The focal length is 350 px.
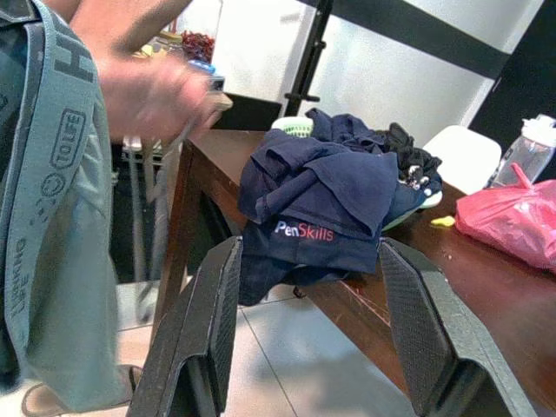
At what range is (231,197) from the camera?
58.6 cm

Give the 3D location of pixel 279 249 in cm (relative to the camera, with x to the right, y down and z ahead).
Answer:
(0.2, 5.9, 45.5)

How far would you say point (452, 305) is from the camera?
3.07 inches

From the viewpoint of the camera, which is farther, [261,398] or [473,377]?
[261,398]

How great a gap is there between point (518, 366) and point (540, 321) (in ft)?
0.47

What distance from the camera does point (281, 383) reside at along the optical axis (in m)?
1.04

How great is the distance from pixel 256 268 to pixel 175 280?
444 millimetres

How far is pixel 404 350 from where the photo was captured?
0.297ft

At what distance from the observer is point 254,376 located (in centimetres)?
103.9

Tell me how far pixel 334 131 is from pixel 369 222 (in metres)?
0.32

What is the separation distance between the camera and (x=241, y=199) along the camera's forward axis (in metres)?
0.52

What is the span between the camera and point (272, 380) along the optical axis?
1044 mm

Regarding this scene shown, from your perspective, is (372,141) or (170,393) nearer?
(170,393)

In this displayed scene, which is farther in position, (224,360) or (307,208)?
(307,208)

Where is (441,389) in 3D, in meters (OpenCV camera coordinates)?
(0.034, 0.038, 0.072)

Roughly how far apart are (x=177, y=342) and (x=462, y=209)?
756mm

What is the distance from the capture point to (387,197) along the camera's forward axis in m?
0.43
